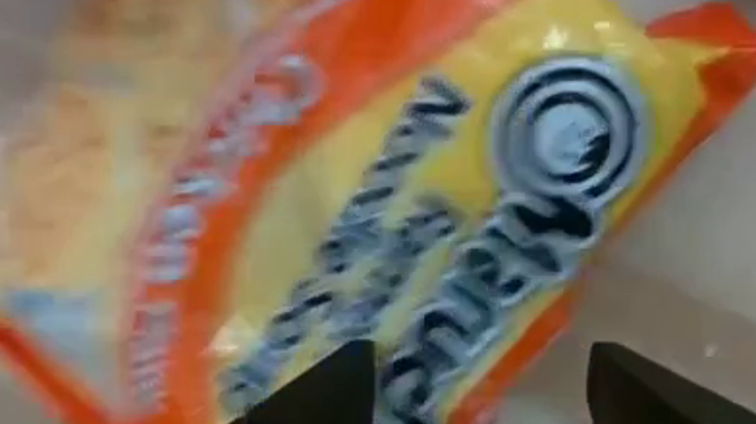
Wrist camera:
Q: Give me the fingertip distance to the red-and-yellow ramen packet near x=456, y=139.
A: 4.0 centimeters
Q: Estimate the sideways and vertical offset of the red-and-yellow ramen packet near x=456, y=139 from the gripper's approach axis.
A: left by 0.5 centimeters / up by 3.7 centimeters
